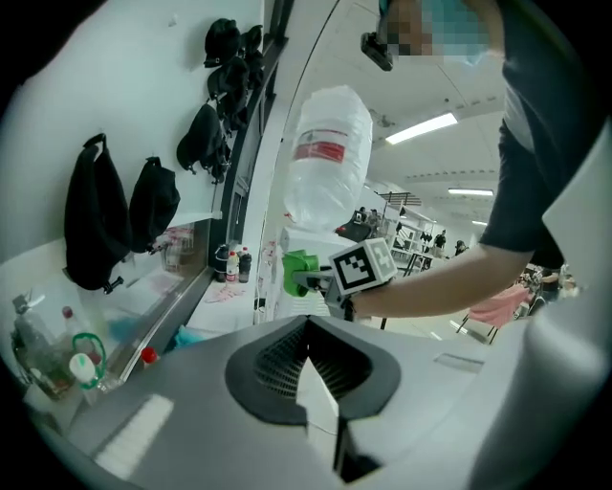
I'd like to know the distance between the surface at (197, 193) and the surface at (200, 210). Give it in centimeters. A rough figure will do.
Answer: 11 cm.
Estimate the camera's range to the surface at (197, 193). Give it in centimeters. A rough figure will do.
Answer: 59 cm.
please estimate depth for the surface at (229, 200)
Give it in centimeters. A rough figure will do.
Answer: 86 cm.
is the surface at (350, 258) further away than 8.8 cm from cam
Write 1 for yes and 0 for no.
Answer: 1
